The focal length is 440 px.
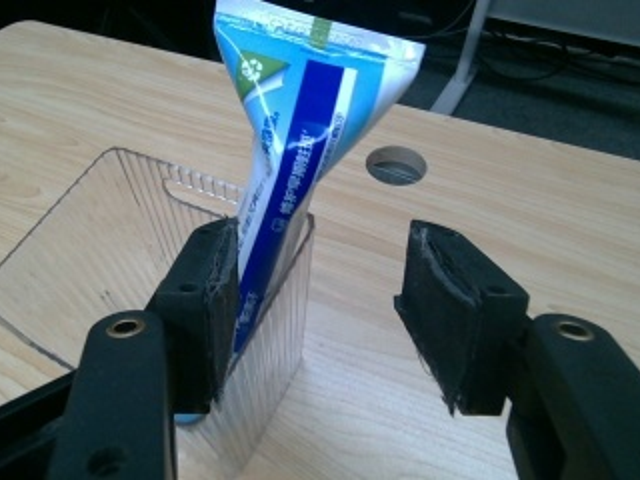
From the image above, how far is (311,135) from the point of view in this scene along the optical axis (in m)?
0.124

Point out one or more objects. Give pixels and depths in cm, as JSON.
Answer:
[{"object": "tube", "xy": [305, 129], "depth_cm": 12.3}]

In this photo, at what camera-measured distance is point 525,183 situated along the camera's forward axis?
35.4cm

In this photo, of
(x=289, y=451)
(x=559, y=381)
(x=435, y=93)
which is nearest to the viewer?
(x=559, y=381)

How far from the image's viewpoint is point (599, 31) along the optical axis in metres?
1.314

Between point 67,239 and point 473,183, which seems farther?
point 473,183

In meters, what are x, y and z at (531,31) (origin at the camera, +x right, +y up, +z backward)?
(0.811, 0.808, -1.733)

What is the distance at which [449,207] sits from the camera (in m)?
0.337

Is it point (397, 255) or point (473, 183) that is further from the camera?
point (473, 183)

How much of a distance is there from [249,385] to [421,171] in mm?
255

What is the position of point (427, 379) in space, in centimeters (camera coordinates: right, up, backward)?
(6.0, -7.9, -25.1)

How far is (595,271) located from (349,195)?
174 mm

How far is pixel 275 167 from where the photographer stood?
12.6cm

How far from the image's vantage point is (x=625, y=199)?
1.128 ft

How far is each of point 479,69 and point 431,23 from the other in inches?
12.64

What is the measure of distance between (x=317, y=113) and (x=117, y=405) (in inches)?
3.70

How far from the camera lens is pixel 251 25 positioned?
125mm

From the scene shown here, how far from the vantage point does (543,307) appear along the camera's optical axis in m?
0.282
